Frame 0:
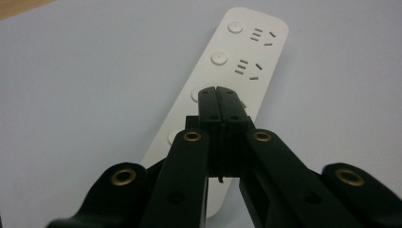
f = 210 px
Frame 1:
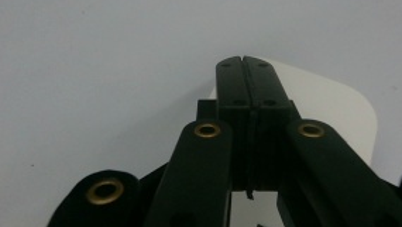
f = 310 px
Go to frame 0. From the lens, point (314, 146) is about 19.3 cm away.
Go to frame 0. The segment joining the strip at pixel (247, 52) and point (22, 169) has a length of 23.7 cm.
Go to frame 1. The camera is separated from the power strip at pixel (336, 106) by 12.8 cm.
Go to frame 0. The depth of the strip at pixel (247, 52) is 19.9 cm.
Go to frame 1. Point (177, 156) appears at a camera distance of 6.8 cm.
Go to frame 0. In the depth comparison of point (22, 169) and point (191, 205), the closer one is point (191, 205).
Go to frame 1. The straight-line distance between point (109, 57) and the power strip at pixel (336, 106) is 12.9 cm.
